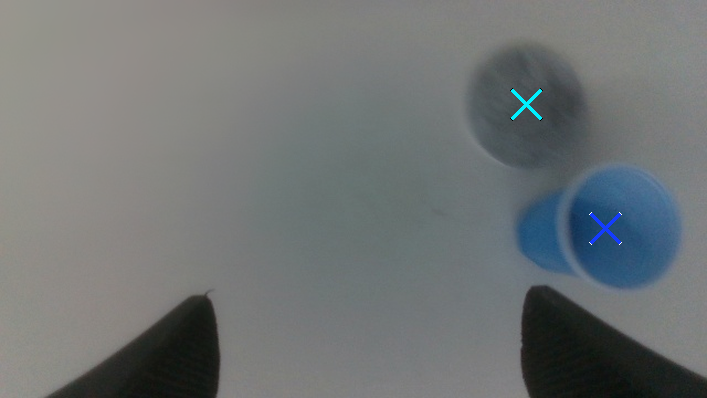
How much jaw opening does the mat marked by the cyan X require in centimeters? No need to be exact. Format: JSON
{"value_cm": 8}
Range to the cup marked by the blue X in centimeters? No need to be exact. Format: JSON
{"value_cm": 30}
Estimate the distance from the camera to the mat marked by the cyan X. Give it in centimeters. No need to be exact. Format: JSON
{"value_cm": 34}
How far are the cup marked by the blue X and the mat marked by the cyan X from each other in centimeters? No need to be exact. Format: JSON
{"value_cm": 10}
